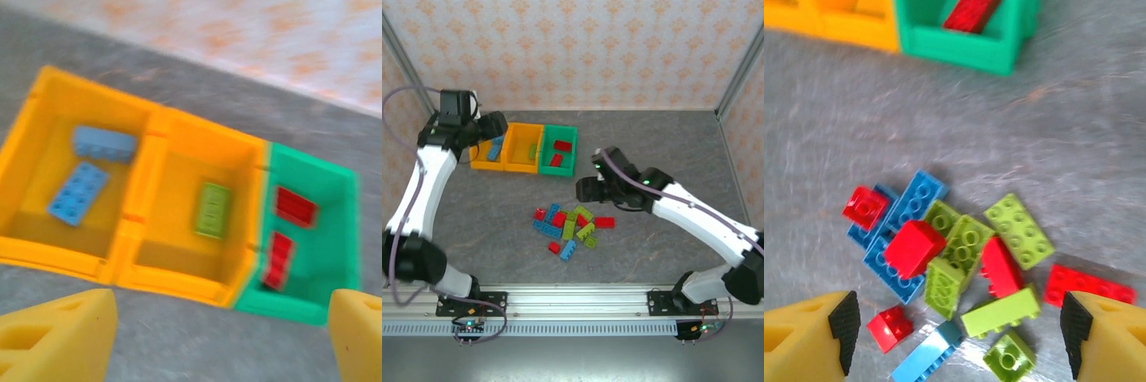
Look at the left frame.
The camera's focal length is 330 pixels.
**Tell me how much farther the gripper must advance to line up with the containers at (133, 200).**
18.9 cm in the pointing direction.

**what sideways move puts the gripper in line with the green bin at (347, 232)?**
Best guess: 14.2 cm right.

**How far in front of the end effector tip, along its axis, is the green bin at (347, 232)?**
About 24.3 cm.

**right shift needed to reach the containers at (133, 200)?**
Nope.

